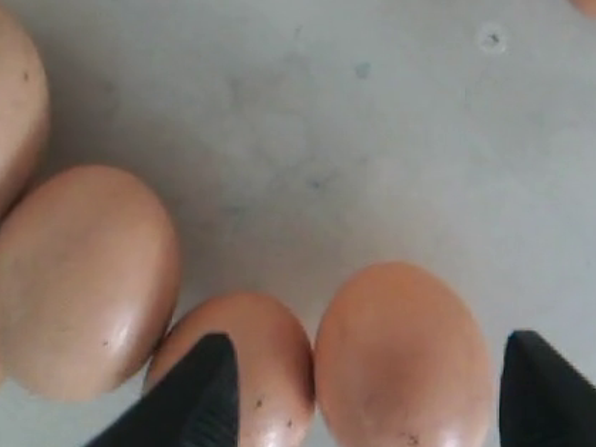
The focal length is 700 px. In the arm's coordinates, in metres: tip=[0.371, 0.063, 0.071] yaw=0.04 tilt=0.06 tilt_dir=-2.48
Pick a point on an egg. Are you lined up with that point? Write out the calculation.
Egg: pixel (81, 282)
Where the gripper would land: (383, 208)
Offset right in the picture ≈ -0.064 m
Offset up in the picture ≈ -0.001 m
Picture right, in the arm's axes = (cos(yaw), sin(yaw)) = (cos(0.04), sin(0.04)) = (0.999, 0.040)
Picture up, in the arm's axes = (-sin(yaw), cos(yaw)) = (-0.040, 0.999)
Move = offset right * picture right + offset up * picture up = -0.064 * (0.999, 0.040) + (-0.001) * (-0.040, 0.999) = (-0.064, -0.004) m
New position = tip + move = (0.371, 0.063) + (-0.064, -0.004) = (0.307, 0.059) m
Length of the move = sqrt((-0.064)^2 + (-0.004)^2) = 0.064 m
Lined up (within 0.02 m)? 0.064 >= 0.02, so no
